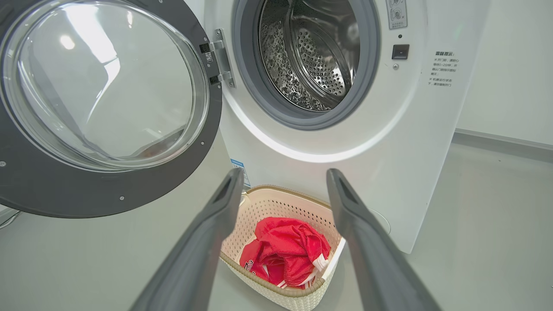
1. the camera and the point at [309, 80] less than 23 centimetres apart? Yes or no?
No
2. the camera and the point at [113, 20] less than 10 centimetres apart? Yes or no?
No
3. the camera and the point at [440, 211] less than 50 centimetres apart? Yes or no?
No
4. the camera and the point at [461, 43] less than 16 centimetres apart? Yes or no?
No
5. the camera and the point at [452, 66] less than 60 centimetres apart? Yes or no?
Yes
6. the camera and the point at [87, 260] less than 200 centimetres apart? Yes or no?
Yes
